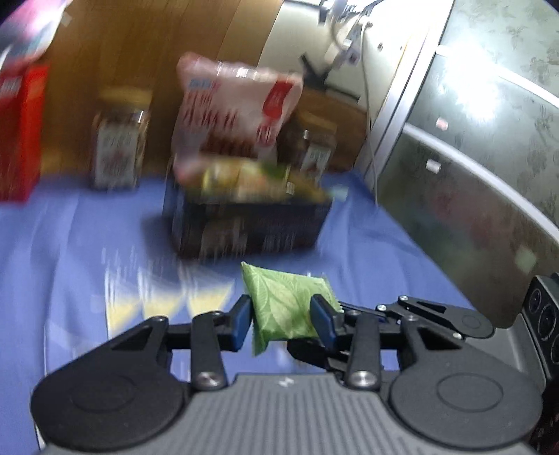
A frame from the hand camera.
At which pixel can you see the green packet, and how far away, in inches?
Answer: <284, 306>, 6.1 inches
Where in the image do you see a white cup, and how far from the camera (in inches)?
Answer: Not in the image
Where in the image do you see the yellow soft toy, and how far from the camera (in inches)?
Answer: Not visible
